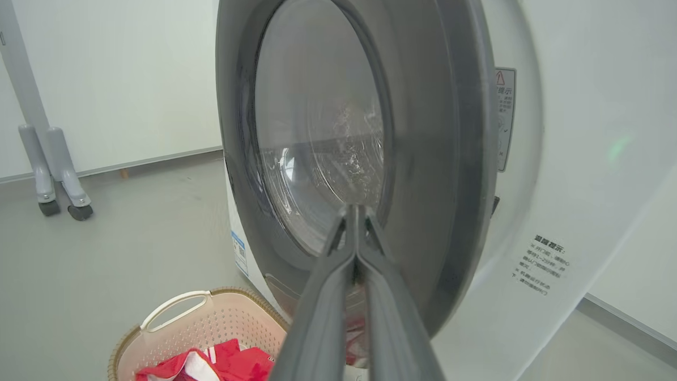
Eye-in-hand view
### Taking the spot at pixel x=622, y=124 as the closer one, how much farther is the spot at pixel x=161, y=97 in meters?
0.984m.

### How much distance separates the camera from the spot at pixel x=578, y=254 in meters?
0.204m.

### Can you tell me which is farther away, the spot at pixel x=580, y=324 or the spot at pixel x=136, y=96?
The spot at pixel x=136, y=96.

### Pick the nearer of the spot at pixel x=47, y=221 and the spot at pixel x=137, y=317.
The spot at pixel x=137, y=317.

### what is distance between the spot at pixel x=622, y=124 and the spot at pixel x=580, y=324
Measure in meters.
0.837m.

